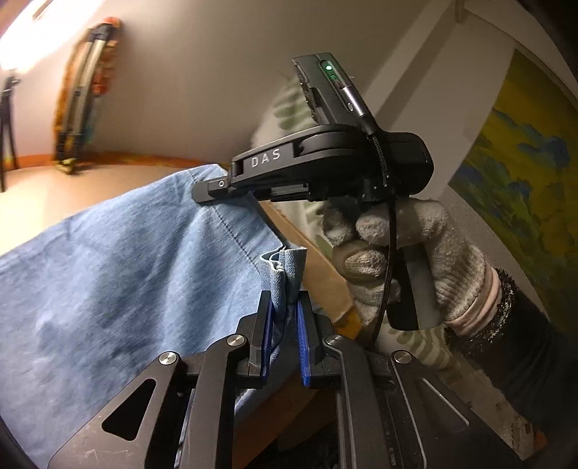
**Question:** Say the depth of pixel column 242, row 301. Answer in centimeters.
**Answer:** 13.7 centimeters.

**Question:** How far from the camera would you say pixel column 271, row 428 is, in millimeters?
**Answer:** 171 millimeters.

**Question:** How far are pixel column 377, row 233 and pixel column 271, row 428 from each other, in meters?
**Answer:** 0.220 meters.

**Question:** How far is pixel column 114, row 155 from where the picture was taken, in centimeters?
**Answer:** 38.5 centimeters.

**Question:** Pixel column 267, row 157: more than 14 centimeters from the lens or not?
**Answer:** No.

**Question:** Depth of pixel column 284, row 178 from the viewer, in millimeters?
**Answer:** 103 millimeters.

